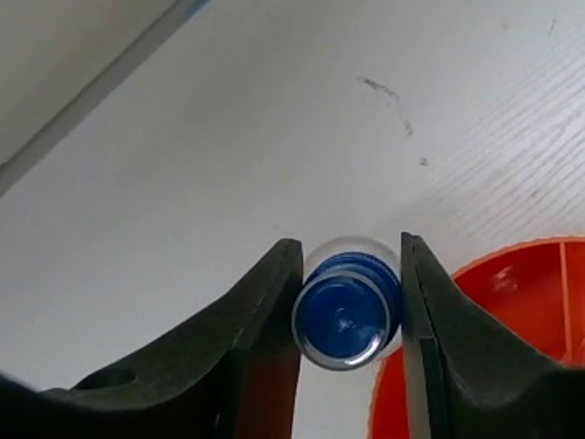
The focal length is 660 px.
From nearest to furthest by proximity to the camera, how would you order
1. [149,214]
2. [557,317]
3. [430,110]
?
[557,317]
[430,110]
[149,214]

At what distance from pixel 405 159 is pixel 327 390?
5.14 inches

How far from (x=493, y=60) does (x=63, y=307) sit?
1.022 ft

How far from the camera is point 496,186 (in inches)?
12.74

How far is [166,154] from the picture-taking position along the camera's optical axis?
1.380ft

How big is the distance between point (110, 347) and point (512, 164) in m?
0.270

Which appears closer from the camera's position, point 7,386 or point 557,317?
point 7,386

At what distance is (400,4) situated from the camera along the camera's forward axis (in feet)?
1.162

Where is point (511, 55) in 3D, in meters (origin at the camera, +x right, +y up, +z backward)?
(0.113, 0.085, -0.323)

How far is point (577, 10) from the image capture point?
0.309 meters

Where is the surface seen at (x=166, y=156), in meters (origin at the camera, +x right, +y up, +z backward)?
(-0.077, 0.040, -0.421)

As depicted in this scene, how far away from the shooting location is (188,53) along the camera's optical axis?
41.9cm

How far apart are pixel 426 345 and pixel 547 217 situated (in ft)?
0.822

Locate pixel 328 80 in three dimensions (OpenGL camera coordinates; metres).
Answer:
(0.021, 0.080, -0.372)

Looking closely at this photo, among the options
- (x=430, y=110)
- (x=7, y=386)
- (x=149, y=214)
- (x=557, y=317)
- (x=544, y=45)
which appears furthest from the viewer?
(x=149, y=214)

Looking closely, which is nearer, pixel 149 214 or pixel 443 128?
pixel 443 128

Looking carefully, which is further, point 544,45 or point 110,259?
point 110,259

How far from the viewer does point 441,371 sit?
0.247 feet

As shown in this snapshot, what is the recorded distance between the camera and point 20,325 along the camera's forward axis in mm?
466

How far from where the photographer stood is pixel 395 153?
350mm

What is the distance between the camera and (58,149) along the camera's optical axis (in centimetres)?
46.4

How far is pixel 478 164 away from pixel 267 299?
247mm

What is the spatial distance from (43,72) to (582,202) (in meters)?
0.338
